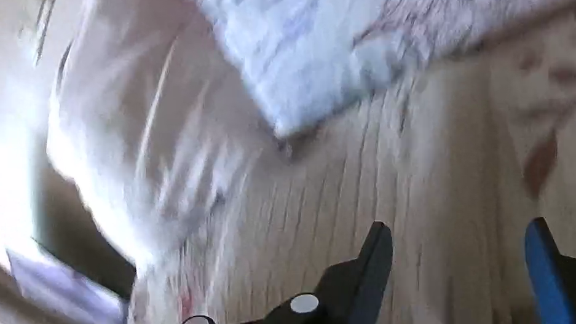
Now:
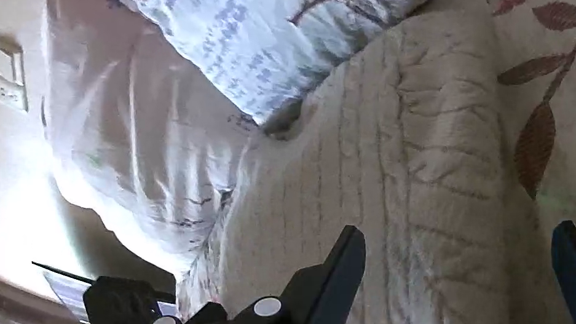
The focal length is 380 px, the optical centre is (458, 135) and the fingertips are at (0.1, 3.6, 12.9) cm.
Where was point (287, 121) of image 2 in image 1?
[307, 135]
